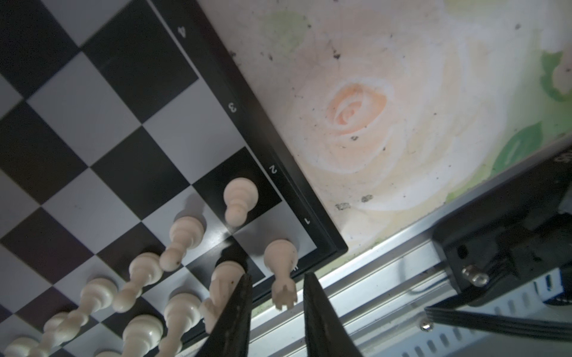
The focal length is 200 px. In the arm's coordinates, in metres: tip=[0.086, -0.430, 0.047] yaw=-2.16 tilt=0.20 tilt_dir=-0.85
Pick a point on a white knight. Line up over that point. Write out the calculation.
White knight: at (224, 278)
Going straight down, the gripper lands at: (277, 288)
Gap right in the image ≈ -0.027 m
Gap up in the image ≈ -0.001 m
Image right, in the arm's axes = (cos(yaw), sin(yaw)) = (cos(-2.16), sin(-2.16)) = (-0.556, -0.831)
Image up, in the arm's axes = (-sin(yaw), cos(yaw)) = (0.831, -0.556)
Move = gap right * image right + gap up * image up = -0.027 * (-0.556, -0.831) + (-0.001) * (0.831, -0.556) = (0.014, 0.023) m
Target = tip + move = (0.086, -0.430) + (0.014, 0.023) = (0.100, -0.407) m
Length of the move = sqrt(0.014^2 + 0.023^2) = 0.027 m
Lined up already (within 0.02 m)? 0.027 >= 0.02, so no
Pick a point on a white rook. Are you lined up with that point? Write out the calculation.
White rook: at (280, 259)
Going straight down, the gripper lands at: (277, 288)
Gap right in the image ≈ 0.001 m
Gap up in the image ≈ 0.011 m
Image right, in the arm's axes = (cos(yaw), sin(yaw)) = (cos(-2.16), sin(-2.16)) = (-0.556, -0.831)
Image up, in the arm's axes = (-sin(yaw), cos(yaw)) = (0.831, -0.556)
Move = gap right * image right + gap up * image up = 0.001 * (-0.556, -0.831) + 0.011 * (0.831, -0.556) = (0.009, -0.007) m
Target = tip + move = (0.086, -0.430) + (0.009, -0.007) = (0.095, -0.437) m
Length of the move = sqrt(0.009^2 + (-0.007)^2) = 0.011 m
Lined up (within 0.02 m)? 0.011 < 0.02, so yes
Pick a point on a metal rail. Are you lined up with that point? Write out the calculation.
Metal rail: at (386, 262)
Going straight down, the gripper lands at: (277, 288)
Gap right in the image ≈ 0.078 m
Gap up in the image ≈ -0.020 m, ignoring height (the point only appears above the landing spot because of the viewpoint)
Image right, in the arm's axes = (cos(yaw), sin(yaw)) = (cos(-2.16), sin(-2.16)) = (-0.556, -0.831)
Image up, in the arm's axes = (-sin(yaw), cos(yaw)) = (0.831, -0.556)
Move = gap right * image right + gap up * image up = 0.078 * (-0.556, -0.831) + (-0.020) * (0.831, -0.556) = (-0.060, -0.054) m
Target = tip + move = (0.086, -0.430) + (-0.060, -0.054) = (0.026, -0.484) m
Length of the move = sqrt((-0.060)^2 + (-0.054)^2) = 0.081 m
Lined up (within 0.02 m)? 0.081 >= 0.02, so no
